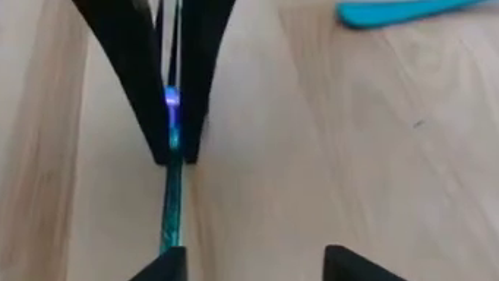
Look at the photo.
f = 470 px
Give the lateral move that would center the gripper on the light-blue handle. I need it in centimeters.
Right 7.6 cm.
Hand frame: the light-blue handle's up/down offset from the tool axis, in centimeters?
Up 5.3 cm.
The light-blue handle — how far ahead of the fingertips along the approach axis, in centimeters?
14.4 cm.
